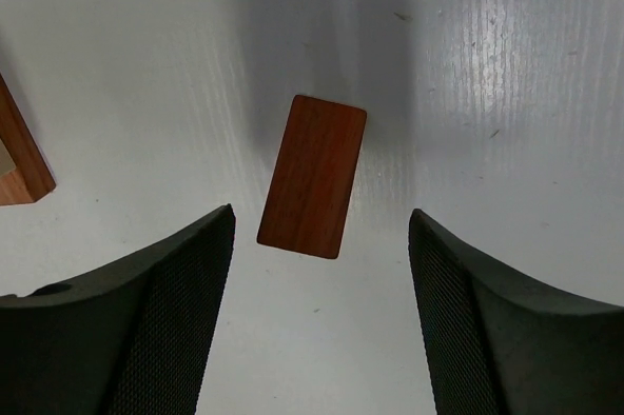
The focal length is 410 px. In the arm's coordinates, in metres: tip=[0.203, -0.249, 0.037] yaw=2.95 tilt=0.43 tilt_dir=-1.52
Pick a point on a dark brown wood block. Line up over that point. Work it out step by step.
Dark brown wood block: pixel (312, 180)
Spot straight below the gripper: (319, 213)
Offset right in the picture ≈ -0.004 m
Offset up in the picture ≈ 0.008 m
Picture right, in the arm's axes = (cos(yaw), sin(yaw)) = (cos(2.95), sin(2.95)) = (-0.982, 0.190)
Picture up, in the arm's axes = (-sin(yaw), cos(yaw)) = (-0.190, -0.982)
Move = offset right × picture right + offset up × picture up = -0.004 × (-0.982, 0.190) + 0.008 × (-0.190, -0.982) = (0.002, -0.009) m
Target = tip + move = (0.203, -0.249) + (0.002, -0.009) = (0.205, -0.258) m
Length of the move = √(0.002² + (-0.009)²) = 0.009 m
Already lined up (within 0.02 m)? 0.009 < 0.02, so yes
